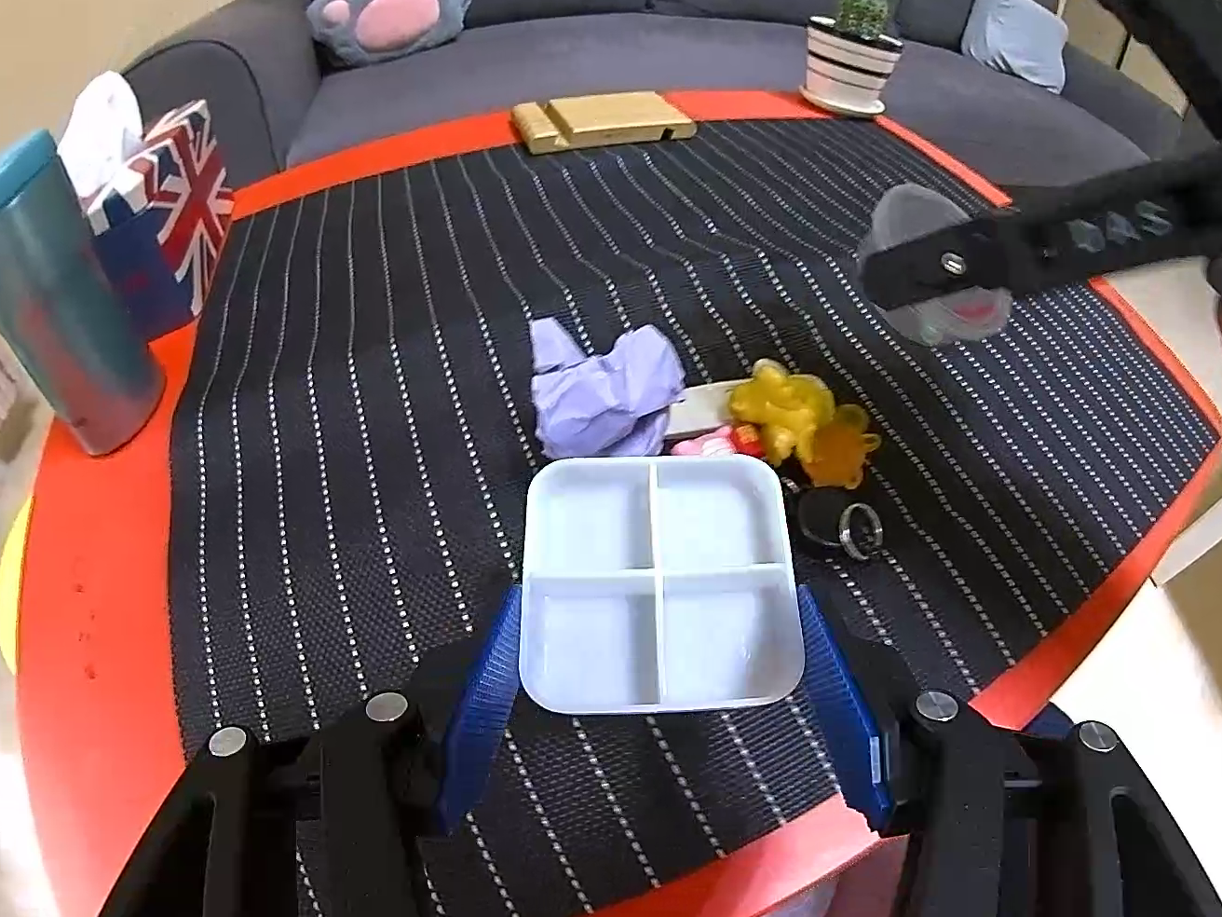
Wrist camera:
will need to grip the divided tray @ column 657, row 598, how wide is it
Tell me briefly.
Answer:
0.056 m
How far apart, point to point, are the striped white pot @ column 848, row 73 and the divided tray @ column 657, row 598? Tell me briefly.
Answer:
Just about 0.530 m.
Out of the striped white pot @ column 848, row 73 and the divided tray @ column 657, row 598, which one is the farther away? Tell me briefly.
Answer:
The striped white pot lies farther out.
